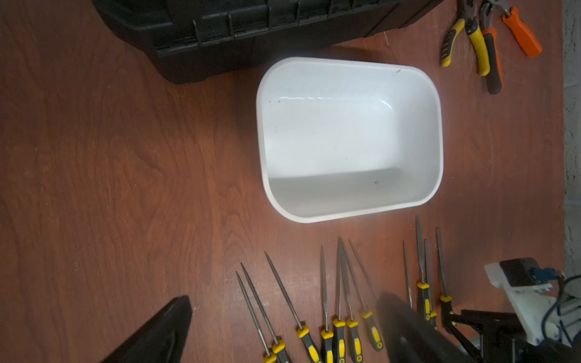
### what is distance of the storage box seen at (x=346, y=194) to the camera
Roughly 29.6 centimetres.

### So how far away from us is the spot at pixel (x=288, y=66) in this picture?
Roughly 21.0 centimetres.

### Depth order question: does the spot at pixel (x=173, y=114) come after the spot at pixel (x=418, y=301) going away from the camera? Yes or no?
No.

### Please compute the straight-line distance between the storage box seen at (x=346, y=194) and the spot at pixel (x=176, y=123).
Roughly 23.8 centimetres.

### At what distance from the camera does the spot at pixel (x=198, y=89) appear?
Roughly 24.7 centimetres.

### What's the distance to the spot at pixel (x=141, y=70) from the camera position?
Roughly 23.0 centimetres.

